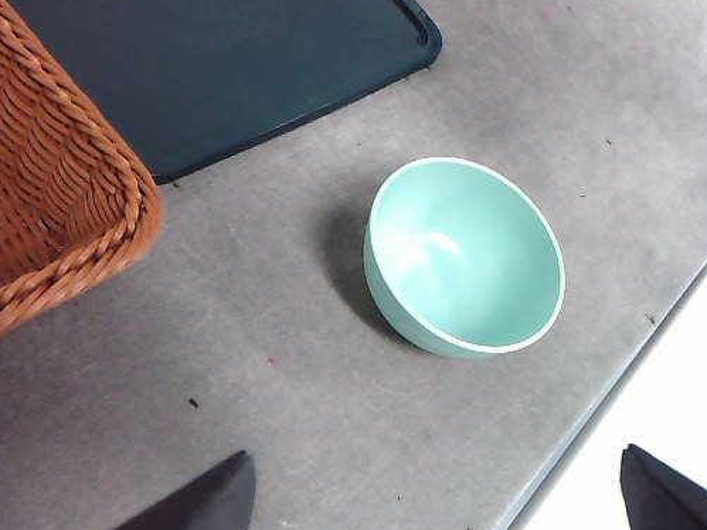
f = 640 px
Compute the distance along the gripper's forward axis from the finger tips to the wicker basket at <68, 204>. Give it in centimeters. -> About 18.1 cm, forward only.
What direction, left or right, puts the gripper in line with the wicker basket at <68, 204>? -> left
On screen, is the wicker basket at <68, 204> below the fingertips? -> No.
